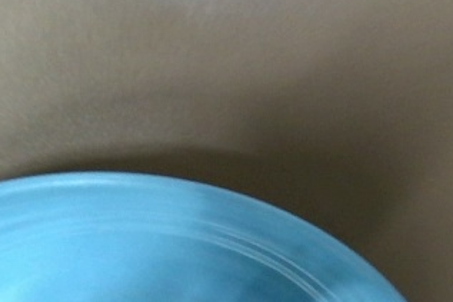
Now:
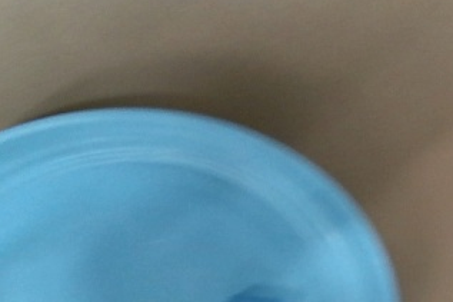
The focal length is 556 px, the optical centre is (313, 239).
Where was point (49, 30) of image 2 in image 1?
out of view
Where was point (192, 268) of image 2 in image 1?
out of view
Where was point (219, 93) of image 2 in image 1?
[163, 131]
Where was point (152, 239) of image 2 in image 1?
out of view
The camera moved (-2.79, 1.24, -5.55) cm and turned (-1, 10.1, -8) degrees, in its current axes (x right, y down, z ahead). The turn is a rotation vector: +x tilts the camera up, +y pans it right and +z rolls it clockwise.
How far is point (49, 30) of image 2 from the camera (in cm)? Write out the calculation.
Match in image 1: out of view, so can't triangulate
Estimated depth ~ 17.3 cm
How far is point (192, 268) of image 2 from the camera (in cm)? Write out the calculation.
Match in image 1: out of view, so can't triangulate
Estimated depth ~ 21.2 cm
